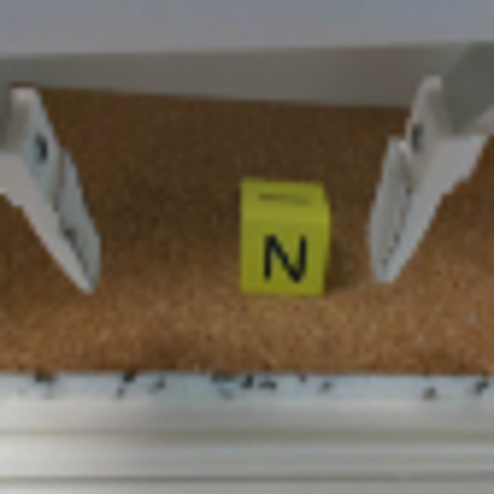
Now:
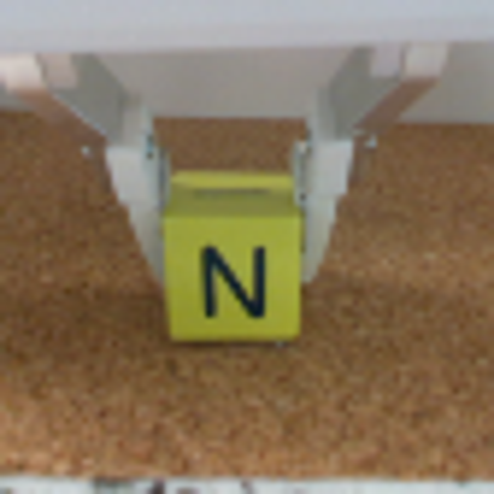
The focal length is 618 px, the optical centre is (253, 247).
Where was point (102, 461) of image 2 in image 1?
[216, 365]
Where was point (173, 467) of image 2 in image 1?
[259, 367]
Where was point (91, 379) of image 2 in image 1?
[195, 316]
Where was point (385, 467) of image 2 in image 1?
[382, 367]
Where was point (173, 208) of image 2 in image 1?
[247, 207]
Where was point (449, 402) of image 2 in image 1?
[418, 331]
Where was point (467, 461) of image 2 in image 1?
[428, 364]
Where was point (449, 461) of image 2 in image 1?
[418, 364]
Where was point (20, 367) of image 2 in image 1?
[148, 308]
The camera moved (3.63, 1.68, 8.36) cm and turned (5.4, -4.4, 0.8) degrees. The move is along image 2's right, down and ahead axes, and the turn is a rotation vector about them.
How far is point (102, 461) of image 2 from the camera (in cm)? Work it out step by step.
In image 1: (216, 365)
Lens distortion: small
Corrected for the turn = (216, 365) rotated by (-5.4, 4.4, -0.8) degrees = (265, 427)
Disparity in x = 265 − 102 = 163 px
Pixels from centre = 265 − 253 = 12 px
Depth = (focal length × move right − pixels from centre × move ahead) / disparity = (618 × 3.63 − 12 × 8.36) / 163 = (2243.34 − 100.32) / 163 = 2143.02 / 163 = 13.1 cm
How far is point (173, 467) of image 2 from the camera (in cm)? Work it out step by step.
In image 1: (259, 367)
Lens distortion: small
Corrected for the turn = (259, 367) rotated by (-5.4, 4.4, -0.8) degrees = (309, 429)
Disparity in x = 309 − 173 = 136 px
Pixels from centre = 309 − 253 = 56 px
Depth = (focal length × move right − pixels from centre × move ahead) / disparity = (618 × 3.63 − 56 × 8.36) / 136 = (2243.34 − 468.16) / 136 = 1775.18 / 136 = 13.1 cm
